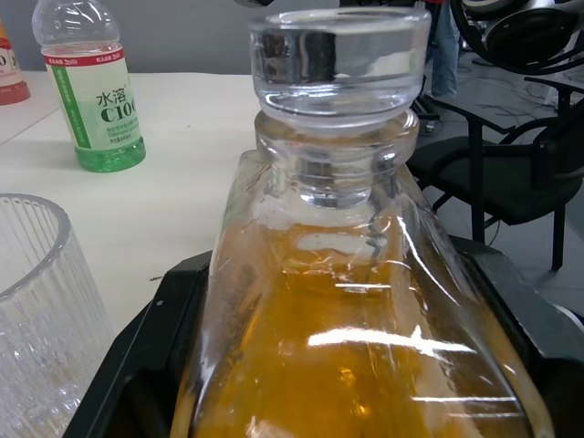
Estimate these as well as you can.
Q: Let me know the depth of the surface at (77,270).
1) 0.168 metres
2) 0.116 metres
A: 2) 0.116 metres
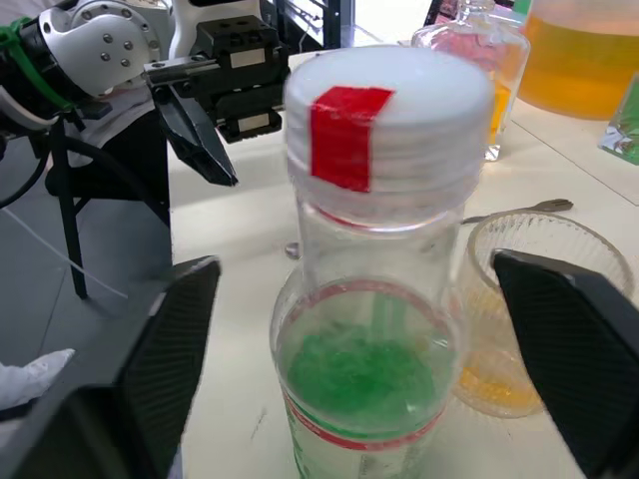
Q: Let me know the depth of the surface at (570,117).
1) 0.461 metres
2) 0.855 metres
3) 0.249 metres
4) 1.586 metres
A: 1) 0.461 metres
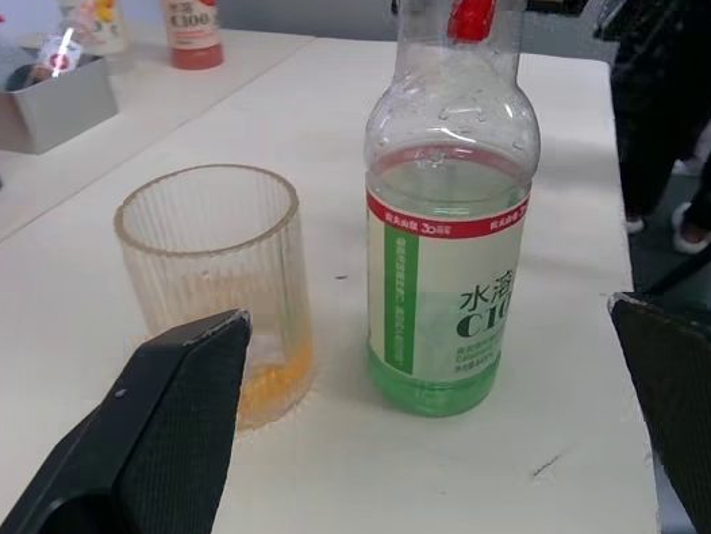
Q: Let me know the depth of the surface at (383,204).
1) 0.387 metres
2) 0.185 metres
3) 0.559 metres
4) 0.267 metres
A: 2) 0.185 metres
